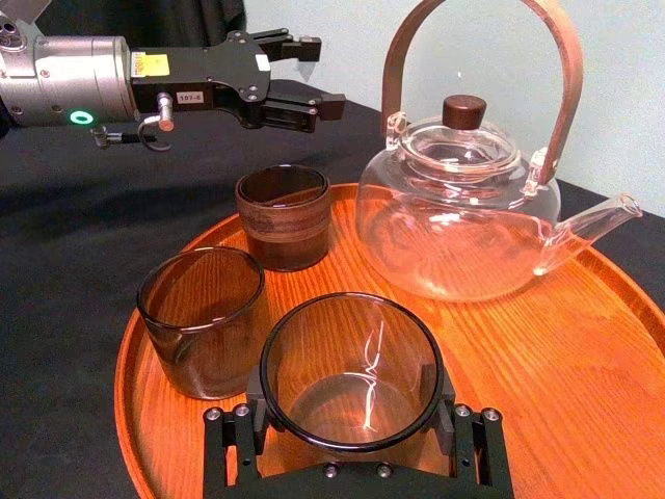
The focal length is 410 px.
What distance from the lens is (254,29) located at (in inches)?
33.50

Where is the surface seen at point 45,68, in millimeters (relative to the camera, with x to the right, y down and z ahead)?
(-184, -119, 258)

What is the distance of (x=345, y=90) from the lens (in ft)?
2.248

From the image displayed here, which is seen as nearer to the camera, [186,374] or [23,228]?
[186,374]

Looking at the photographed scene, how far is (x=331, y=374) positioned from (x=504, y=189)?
15.2cm

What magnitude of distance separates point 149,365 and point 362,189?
17.8 cm

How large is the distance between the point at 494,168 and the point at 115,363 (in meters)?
0.261

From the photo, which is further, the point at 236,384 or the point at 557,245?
the point at 557,245

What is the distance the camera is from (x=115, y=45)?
272 millimetres

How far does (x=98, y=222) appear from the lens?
1.277ft

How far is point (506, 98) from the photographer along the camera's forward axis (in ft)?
1.505

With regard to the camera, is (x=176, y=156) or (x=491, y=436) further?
(x=176, y=156)

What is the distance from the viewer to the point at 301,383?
0.190 metres

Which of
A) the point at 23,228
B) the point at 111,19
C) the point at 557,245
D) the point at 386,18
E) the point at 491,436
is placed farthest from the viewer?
the point at 111,19

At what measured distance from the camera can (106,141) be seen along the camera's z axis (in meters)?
0.326

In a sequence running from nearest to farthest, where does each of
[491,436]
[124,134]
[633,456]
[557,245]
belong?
[491,436] → [633,456] → [557,245] → [124,134]

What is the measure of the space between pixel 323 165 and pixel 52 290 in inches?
11.54

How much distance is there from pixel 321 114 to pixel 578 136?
0.279 m

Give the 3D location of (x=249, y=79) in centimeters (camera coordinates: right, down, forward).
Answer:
(-6.1, -12.7, 29.5)

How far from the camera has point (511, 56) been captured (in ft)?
1.431

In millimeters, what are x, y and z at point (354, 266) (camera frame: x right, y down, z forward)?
(15, 8, 318)

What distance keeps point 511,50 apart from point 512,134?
0.292 ft

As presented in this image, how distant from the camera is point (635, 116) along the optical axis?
1.201 ft
